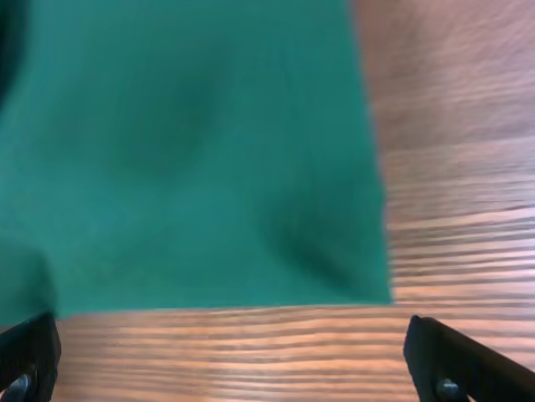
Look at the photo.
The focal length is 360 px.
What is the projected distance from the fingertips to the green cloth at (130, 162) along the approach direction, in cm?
Approximately 8.9 cm

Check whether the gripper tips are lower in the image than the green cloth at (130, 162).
Yes

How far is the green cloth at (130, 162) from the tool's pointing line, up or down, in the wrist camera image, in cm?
Up: 1.7 cm

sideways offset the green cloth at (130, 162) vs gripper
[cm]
Left: 5.2 cm

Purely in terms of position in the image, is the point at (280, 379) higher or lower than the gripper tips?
Lower

